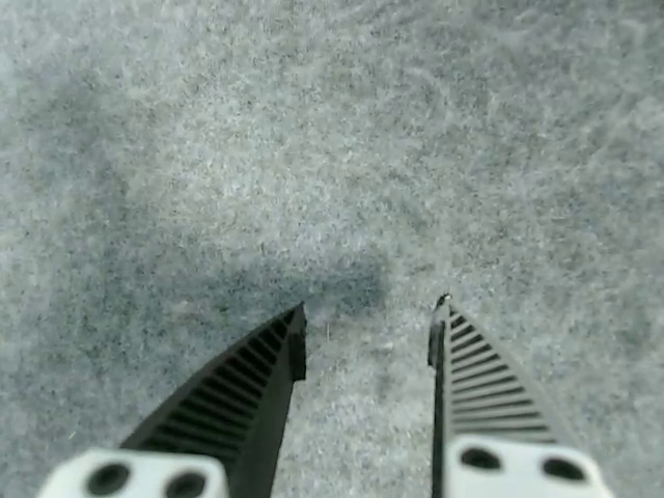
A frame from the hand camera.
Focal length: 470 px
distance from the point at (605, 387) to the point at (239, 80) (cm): 15.2
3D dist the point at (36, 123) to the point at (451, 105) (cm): 15.3
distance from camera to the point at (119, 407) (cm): 16.7
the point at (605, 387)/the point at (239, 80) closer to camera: point at (605, 387)
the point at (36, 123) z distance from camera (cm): 17.9
